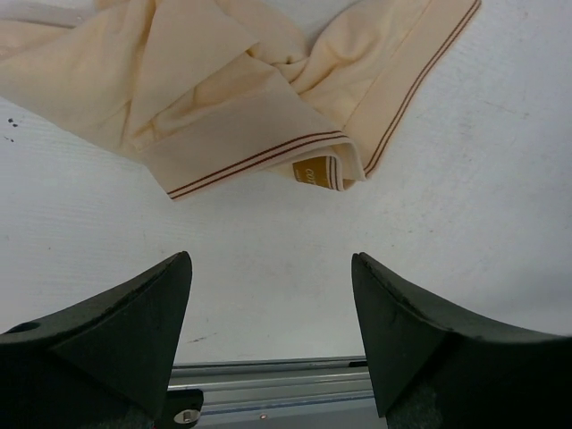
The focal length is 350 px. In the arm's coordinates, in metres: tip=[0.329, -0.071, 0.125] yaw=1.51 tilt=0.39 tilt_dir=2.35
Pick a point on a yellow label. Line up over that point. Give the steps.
Yellow label: pixel (310, 170)
Going straight down, the gripper lands at: (235, 155)
Gap right in the image ≈ 0.039 m
Gap up in the image ≈ 0.004 m
Image right, in the arm's axes = (cos(yaw), sin(yaw)) = (cos(1.51), sin(1.51)) = (0.061, 0.998)
Image up, in the arm's axes = (-sin(yaw), cos(yaw)) = (-0.998, 0.061)
Move = gap right · image right + gap up · image up = 0.039 · (0.061, 0.998) + 0.004 · (-0.998, 0.061) = (-0.002, 0.039) m
Target = tip + move = (0.329, -0.071) + (-0.002, 0.039) = (0.327, -0.032) m
Distance to move = √((-0.002)² + 0.039²) = 0.039 m
Lined up before moving (within 0.02 m)? 0.039 ≥ 0.02, so no
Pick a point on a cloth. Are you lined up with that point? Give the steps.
Cloth: pixel (209, 91)
Going straight down, the gripper lands at: (235, 155)
Gap right in the image ≈ -0.015 m
Gap up in the image ≈ 0.052 m
Image right, in the arm's axes = (cos(yaw), sin(yaw)) = (cos(1.51), sin(1.51)) = (0.061, 0.998)
Image up, in the arm's axes = (-sin(yaw), cos(yaw)) = (-0.998, 0.061)
Move = gap right · image right + gap up · image up = -0.015 · (0.061, 0.998) + 0.052 · (-0.998, 0.061) = (-0.053, -0.012) m
Target = tip + move = (0.329, -0.071) + (-0.053, -0.012) = (0.276, -0.083) m
Distance to move = √((-0.053)² + (-0.012)²) = 0.054 m
Lined up (within 0.02 m)? 0.054 ≥ 0.02, so no
